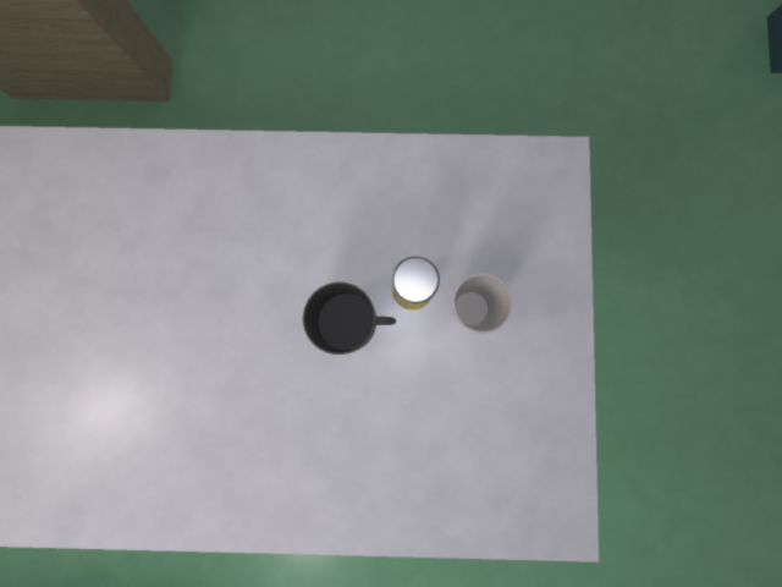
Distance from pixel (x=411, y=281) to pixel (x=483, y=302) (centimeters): 16.9 cm
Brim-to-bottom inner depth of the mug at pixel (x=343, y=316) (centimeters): 10.8 cm
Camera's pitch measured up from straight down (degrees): 6°
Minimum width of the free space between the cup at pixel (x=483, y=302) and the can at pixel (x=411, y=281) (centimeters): 2.3 cm
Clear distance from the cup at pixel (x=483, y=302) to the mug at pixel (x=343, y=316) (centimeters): 8.3 cm
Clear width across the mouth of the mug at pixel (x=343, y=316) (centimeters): 9.5 cm
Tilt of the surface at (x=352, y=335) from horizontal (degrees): 0°
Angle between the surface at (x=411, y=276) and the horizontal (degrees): 0°
